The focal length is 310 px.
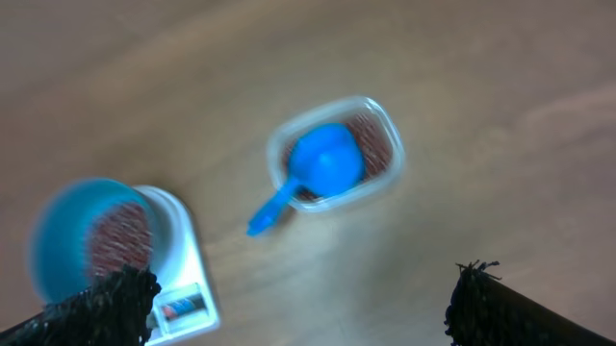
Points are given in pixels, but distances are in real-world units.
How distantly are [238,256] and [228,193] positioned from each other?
9.3 cm

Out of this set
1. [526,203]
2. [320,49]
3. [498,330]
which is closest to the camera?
[498,330]

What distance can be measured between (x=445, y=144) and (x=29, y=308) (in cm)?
67.2

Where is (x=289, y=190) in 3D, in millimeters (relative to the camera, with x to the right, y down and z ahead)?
(-19, 23, 372)

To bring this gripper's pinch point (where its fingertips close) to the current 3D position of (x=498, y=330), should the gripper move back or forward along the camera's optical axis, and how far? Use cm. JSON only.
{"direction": "back", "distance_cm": 1.8}

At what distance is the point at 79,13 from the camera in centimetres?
45.9

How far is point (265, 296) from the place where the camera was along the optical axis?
43.6 cm

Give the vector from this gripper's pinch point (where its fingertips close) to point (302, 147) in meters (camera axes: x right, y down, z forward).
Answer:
(-0.003, -0.066, 0.308)

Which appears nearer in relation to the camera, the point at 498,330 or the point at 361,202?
the point at 498,330

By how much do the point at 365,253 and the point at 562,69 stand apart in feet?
1.234

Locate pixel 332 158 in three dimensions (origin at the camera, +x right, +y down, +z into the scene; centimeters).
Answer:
(3.2, -1.6, 36.9)

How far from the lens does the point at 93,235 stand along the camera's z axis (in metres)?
0.429

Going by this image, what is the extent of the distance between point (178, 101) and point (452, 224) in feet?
1.486

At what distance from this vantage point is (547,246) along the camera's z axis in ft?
1.305

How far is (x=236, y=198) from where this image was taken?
46.5 cm

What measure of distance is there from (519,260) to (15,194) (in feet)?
2.533

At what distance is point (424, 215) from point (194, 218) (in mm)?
332

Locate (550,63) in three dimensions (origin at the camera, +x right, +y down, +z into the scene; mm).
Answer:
(344, -151, 435)

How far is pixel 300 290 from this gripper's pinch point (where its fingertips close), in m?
0.360

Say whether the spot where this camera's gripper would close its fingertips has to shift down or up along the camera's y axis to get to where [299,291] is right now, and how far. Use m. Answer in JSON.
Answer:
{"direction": "down", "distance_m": 0.132}

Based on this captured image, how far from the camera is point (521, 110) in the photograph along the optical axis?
430mm

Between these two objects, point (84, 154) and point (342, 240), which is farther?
point (84, 154)

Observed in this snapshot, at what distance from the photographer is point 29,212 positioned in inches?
19.96

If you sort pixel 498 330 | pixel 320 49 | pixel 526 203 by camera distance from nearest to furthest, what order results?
1. pixel 498 330
2. pixel 526 203
3. pixel 320 49

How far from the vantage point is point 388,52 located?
18.55 inches

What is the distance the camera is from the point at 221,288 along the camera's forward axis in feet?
1.461

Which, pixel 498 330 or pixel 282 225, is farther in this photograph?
pixel 282 225
